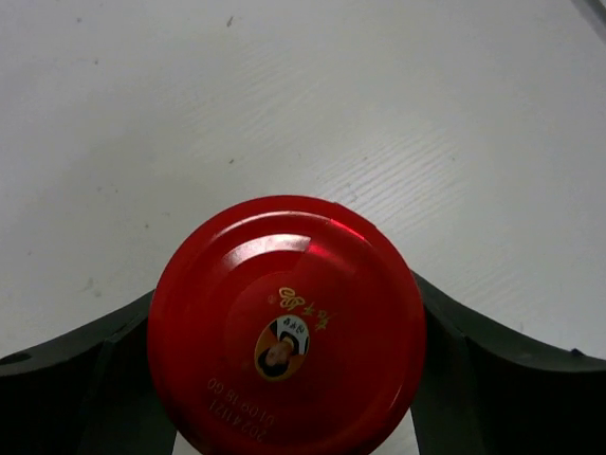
Say how far the surface at 418,380 is from the surface at 345,430. Reply in plain English.
=> The distance is about 2.0 cm.
Need depth of the surface at 571,269 from the camera. Reply in plain English.
=> That's 22.7 cm.
How far into the scene is the surface at 418,380, counting from the camera? Reply in plain English.
=> Estimated at 9.4 cm.
Is the surface at 111,260 more remote from the camera than the surface at 274,303? Yes or no?
=> Yes
how much further is the surface at 399,123 than the surface at 345,430 from the cam
Reply in plain English.
=> Approximately 15.2 cm.
Where along the depth axis is the surface at 228,330, counting from the camera? Reply in plain English.
=> About 9.3 cm from the camera.
Distance of the surface at 571,269 relative to the surface at 228,330? Reply in plain English.
=> Estimated: 21.3 cm.
What's the length of the vector from the surface at 274,303 to the surface at 399,123? Reply in plain English.
=> It comes to 18.0 cm.
